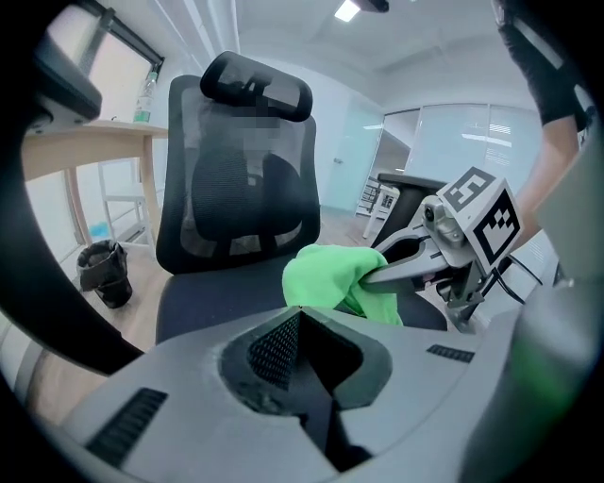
Operator: How far away from the viewer does the surface at (374, 215) sit? I need it in centimeters. Leave out the unit.
Robot: 187.3
Operator: How far away from the viewer does the surface at (310, 124) sit? I need it in centimeters. Leave out the unit.
Robot: 45.2
Operator: How far away from the viewer does the surface at (228, 180) sit? I need it in centimeters. Leave out the unit.
Robot: 29.9
Operator: How far away from the viewer does the surface at (335, 197) sit? I need it in centimeters. Leave out the unit.
Robot: 273.8
Operator: How far away from the viewer does the surface at (202, 190) sit? I need it in centimeters. Leave out the unit.
Robot: 25.9
Operator: How far away from the viewer does the surface at (226, 240) sit? I need it in centimeters. Leave out the unit.
Robot: 34.5
